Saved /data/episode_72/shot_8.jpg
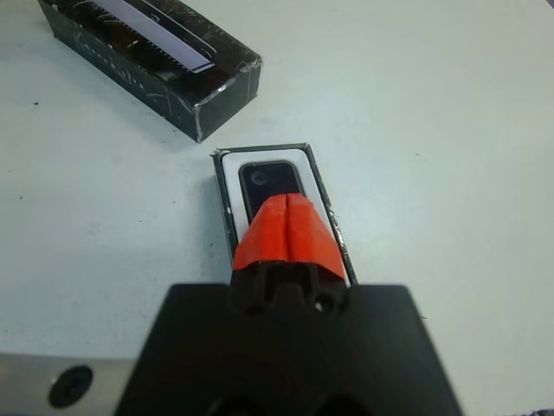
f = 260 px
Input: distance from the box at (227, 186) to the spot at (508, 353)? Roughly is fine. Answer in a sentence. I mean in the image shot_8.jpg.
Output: The distance is about 167 mm.
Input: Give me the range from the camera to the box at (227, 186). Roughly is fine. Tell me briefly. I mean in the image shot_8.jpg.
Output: Estimated at 110 mm.
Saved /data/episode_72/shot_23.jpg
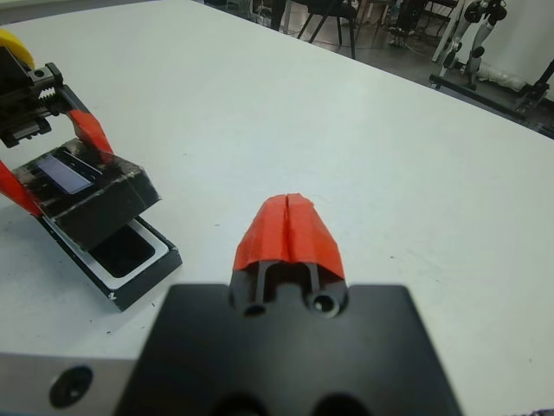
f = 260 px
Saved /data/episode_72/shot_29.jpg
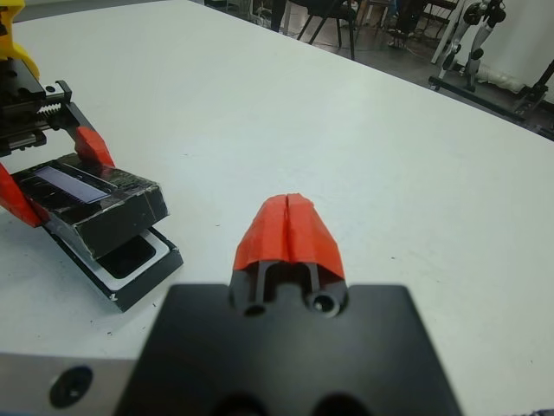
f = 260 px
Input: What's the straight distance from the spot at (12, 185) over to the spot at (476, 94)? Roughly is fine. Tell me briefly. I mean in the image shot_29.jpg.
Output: Looks like 2801 mm.
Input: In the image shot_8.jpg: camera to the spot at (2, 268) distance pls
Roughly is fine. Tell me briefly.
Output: Somewhere near 97 mm.
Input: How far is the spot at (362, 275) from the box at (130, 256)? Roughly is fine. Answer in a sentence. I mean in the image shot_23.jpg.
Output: My estimate is 165 mm.
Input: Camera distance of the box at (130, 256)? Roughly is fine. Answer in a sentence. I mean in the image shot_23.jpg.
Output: I'd say 170 mm.
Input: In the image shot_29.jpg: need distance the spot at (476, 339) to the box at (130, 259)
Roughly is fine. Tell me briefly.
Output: Approximately 239 mm.
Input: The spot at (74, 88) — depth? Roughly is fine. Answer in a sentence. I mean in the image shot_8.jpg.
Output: It's about 133 mm away.
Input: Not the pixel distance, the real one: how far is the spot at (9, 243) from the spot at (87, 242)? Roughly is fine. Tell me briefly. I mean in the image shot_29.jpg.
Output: Straight line: 110 mm.
